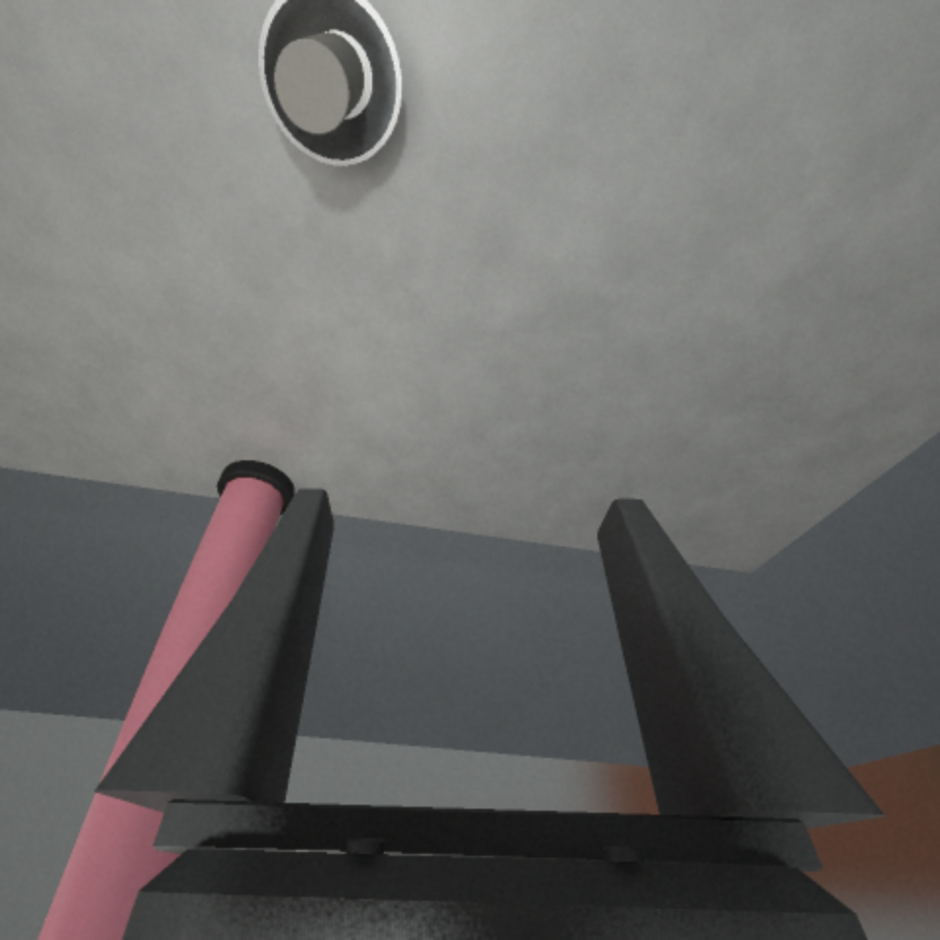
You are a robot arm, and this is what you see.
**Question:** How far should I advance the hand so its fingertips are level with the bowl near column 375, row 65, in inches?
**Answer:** about 11.7 inches

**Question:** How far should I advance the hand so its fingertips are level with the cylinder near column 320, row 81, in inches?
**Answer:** about 9.4 inches

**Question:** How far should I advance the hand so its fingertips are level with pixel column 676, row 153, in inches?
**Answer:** about 11.8 inches

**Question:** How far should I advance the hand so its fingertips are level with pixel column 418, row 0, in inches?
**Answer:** about 12.0 inches

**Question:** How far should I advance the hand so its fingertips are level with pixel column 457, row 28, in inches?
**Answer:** about 11.9 inches

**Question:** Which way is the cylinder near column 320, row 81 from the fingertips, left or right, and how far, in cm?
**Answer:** 7.3 centimeters left

